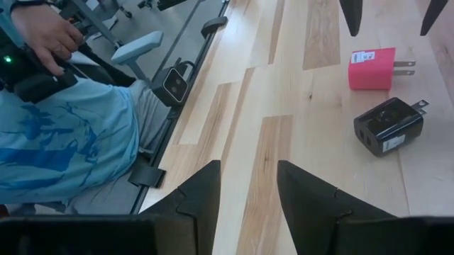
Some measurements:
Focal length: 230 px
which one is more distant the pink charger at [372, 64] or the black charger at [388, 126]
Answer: The pink charger
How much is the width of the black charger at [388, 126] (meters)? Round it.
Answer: 0.04 meters
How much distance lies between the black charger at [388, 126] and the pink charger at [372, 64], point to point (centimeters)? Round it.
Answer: 7 centimeters
